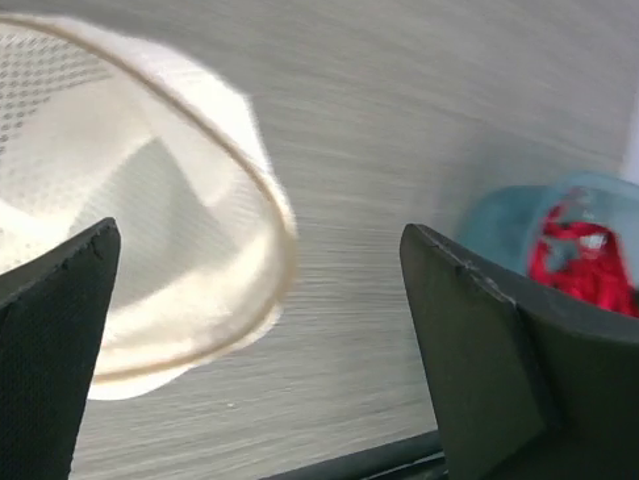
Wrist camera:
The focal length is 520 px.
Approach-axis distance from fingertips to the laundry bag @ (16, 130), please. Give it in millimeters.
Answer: 77 mm.
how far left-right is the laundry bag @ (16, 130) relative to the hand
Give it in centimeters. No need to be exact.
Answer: 11 cm to the left.
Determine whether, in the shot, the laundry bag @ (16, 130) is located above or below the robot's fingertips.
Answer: Above.
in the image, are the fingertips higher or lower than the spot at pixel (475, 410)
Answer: Higher.
